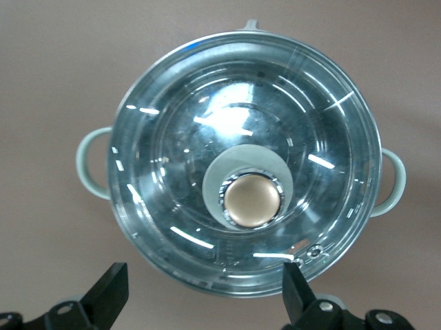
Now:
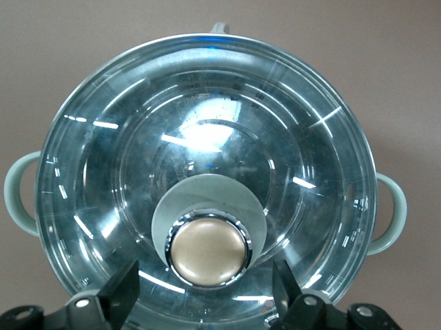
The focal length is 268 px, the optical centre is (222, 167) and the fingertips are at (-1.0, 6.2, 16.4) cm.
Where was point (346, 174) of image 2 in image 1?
[355, 149]
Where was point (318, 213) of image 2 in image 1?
[330, 183]
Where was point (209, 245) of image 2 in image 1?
[252, 195]
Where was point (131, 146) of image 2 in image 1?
[169, 128]
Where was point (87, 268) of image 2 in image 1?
[141, 224]
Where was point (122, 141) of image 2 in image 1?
[161, 124]
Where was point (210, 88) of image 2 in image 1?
[238, 76]
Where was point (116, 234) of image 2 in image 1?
[159, 199]
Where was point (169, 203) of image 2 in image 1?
[217, 166]
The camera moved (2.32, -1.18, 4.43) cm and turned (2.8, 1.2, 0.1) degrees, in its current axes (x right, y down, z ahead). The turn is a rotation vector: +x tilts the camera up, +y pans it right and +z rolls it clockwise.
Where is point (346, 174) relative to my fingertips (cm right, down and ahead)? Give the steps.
Same point in image 1: (355, 149)
Lens distortion: small, but the shift is too small to rely on once the turn is undone
Estimated depth ≈ 20.2 cm
Right of the camera = (x − centre x) × depth / focal length = (346 − 222) × 20.2 / 268 = 9.3 cm
Down from the camera = (y − centre y) × depth / focal length = (174 − 167) × 20.2 / 268 = 0.5 cm
From the fingertips = (right, down, depth) − fingertips = (9.3, 0.5, 20.2) − (-1.0, 6.2, 16.4) = (10.3, -5.7, 3.8) cm
Would the fingertips close on that exact spot? no
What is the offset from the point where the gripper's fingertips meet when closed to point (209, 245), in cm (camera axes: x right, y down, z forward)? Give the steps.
Same point in image 1: (252, 195)
Lens distortion: small
Corrected for the turn = (252, 195) rotated by (-2.8, -1.2, -0.1) degrees = (247, 208)
Shift in x = 247 − 209 = 38 px
Pixels from centre = 247 − 222 = 25 px
Depth = (focal length × move right − pixels from centre × move ahead) / shift = (268 × 2.32 − 25 × 4.43) / 38 = (621.76 − 110.75) / 38 = 511.01 / 38 = 13.4 cm
Right of the camera = (x − centre x) × depth / focal length = (209 − 222) × 13.4 / 268 = -0.7 cm
Down from the camera = (y − centre y) × depth / focal length = (245 − 167) × 13.4 / 268 = 3.9 cm
From the fingertips = (right, down, depth) − fingertips = (-0.7, 3.9, 13.4) − (-1.0, 6.2, 16.4) = (0.3, -2.3, -3.0) cm
Would the fingertips close on that exact spot? no
